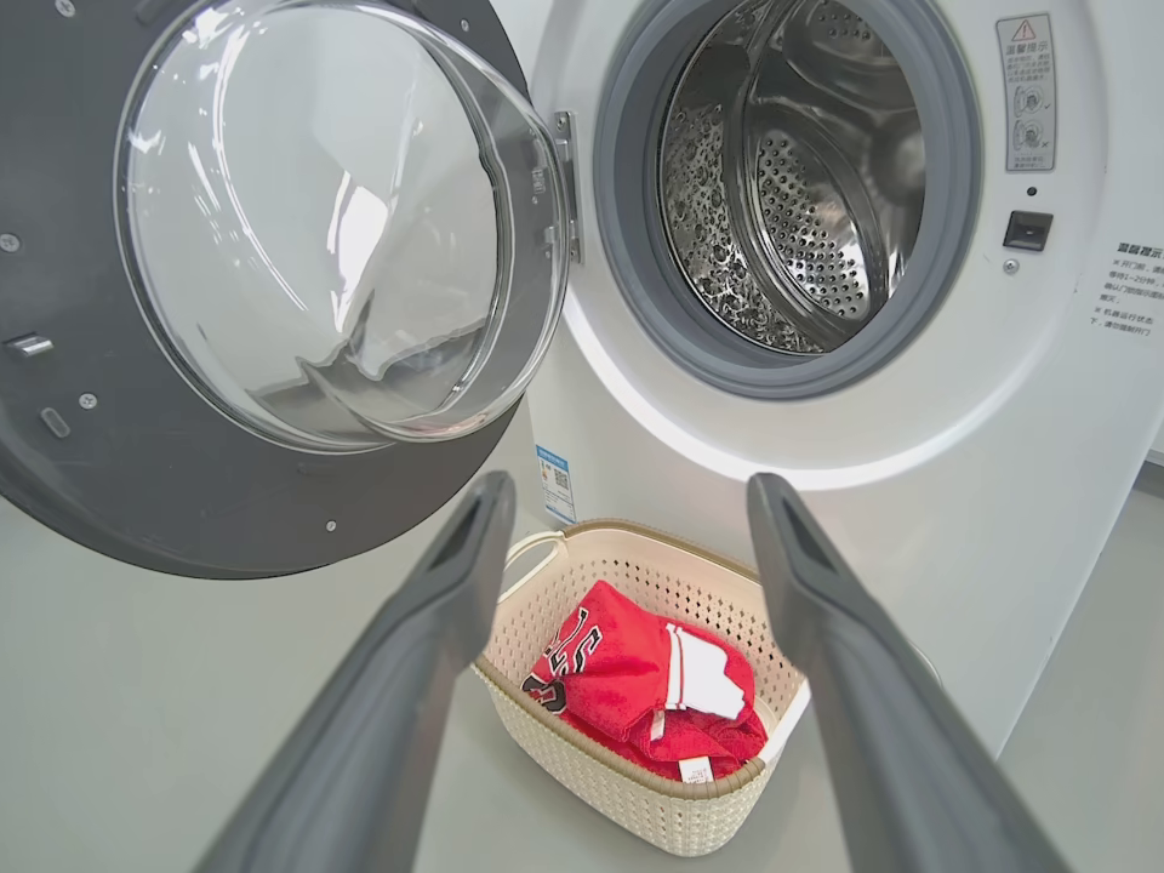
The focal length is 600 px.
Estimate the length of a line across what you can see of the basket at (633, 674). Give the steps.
Real size ~ 23.3 cm
Edges: (573, 792), (699, 549)
Size in pixels = sqrt((699 - 573)**2 + (792 - 549)**2) = 274 px
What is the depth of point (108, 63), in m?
0.238
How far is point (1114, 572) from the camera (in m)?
0.679
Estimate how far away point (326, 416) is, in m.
0.330
